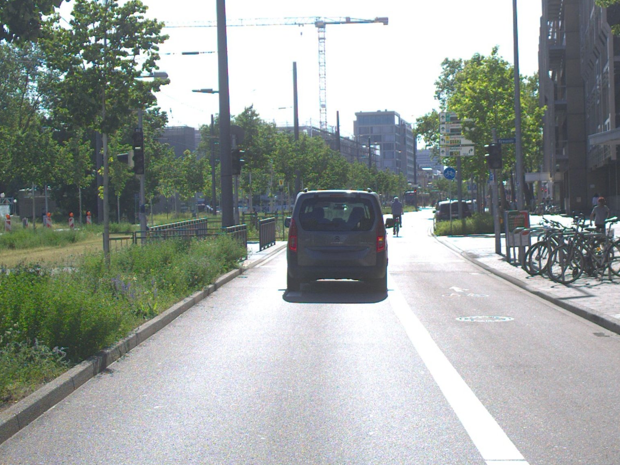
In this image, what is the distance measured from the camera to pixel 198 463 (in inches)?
327

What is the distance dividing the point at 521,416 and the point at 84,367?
4001 millimetres

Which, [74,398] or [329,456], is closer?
[329,456]

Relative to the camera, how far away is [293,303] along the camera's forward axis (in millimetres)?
21616

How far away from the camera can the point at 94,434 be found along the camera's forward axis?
927 cm

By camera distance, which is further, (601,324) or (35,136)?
(35,136)

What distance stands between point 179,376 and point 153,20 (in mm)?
12382

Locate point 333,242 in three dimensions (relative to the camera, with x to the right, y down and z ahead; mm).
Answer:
(411, 167, 23708)

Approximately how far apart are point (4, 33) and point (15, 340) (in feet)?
10.2

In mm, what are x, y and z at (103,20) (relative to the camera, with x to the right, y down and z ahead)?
(-3431, -3496, 23072)

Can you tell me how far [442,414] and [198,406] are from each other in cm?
184

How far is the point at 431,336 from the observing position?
16.3m

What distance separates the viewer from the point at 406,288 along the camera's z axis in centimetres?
2503

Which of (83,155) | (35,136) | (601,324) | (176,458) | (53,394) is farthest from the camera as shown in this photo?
(83,155)

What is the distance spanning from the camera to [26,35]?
13.9m

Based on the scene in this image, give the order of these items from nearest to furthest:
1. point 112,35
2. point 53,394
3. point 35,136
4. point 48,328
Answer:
point 53,394 < point 48,328 < point 112,35 < point 35,136

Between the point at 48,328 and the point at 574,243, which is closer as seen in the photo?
the point at 48,328

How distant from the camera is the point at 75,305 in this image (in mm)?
12981

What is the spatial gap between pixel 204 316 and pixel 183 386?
733cm

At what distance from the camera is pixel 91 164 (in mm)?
76067

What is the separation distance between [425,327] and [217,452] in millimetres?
9093

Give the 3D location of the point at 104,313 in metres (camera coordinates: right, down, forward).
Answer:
(-1.92, 0.76, 13.04)

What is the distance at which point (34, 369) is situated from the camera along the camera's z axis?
1166 cm
